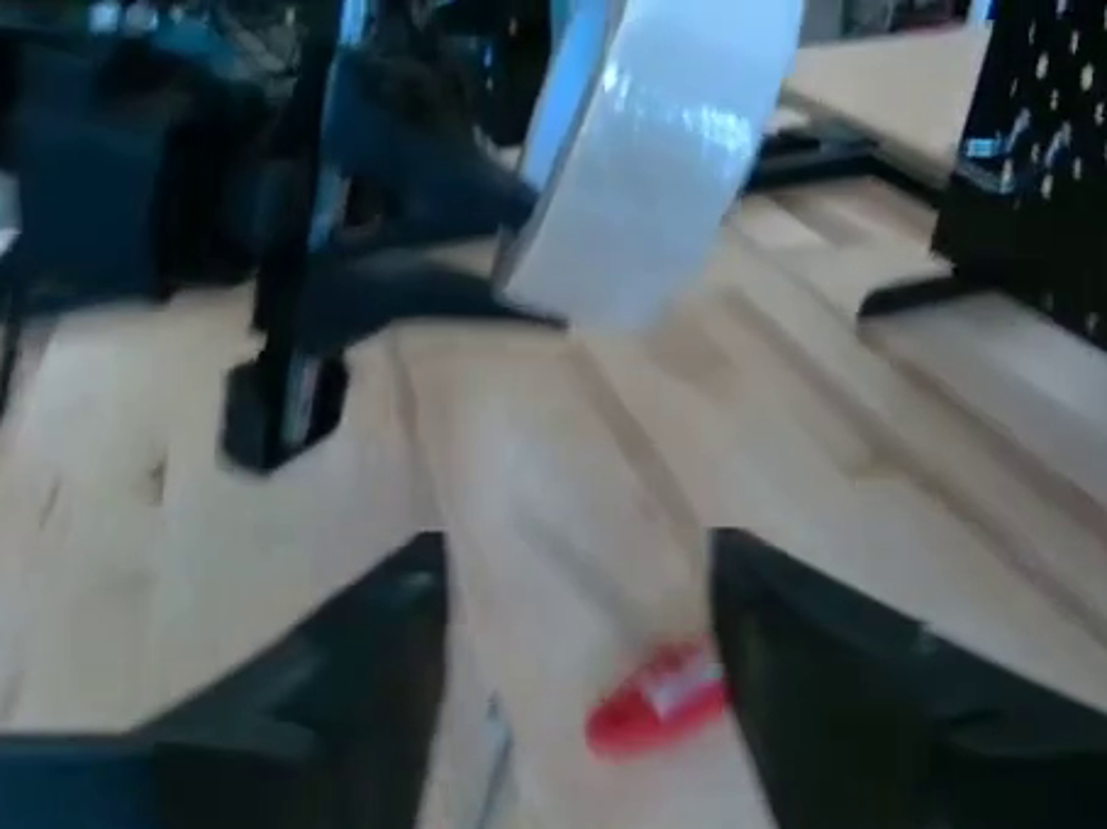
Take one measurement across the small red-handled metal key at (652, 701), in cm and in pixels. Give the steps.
True size ≈ 2.6 cm
Endpoints: (639, 670), (671, 744)
Apparent size = √((671 - 639)² + (744 - 670)²) = 81 px
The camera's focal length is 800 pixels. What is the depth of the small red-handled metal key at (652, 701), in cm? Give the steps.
Depth = focal length · true size / apparent size = 800 · 2.6 / 81 = 25.7 cm
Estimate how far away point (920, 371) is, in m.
0.421
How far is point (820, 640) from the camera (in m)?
0.077
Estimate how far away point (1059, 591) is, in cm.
30.1
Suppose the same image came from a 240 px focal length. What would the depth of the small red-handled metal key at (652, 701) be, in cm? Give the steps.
Depth = focal length · true size / apparent size = 240 · 2.6 / 81 = 7.7 cm
